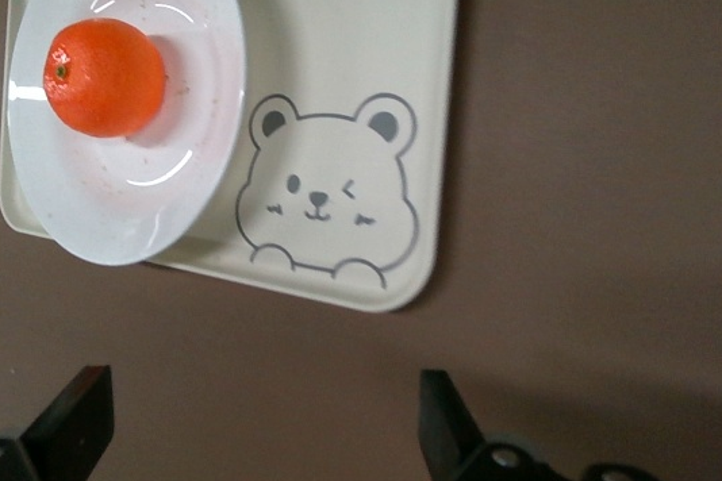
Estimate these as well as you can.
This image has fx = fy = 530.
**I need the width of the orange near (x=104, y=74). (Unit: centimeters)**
7.1 cm

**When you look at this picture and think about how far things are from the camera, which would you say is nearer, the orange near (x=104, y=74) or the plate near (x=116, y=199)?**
The orange

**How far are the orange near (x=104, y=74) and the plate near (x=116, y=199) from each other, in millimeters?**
105 mm

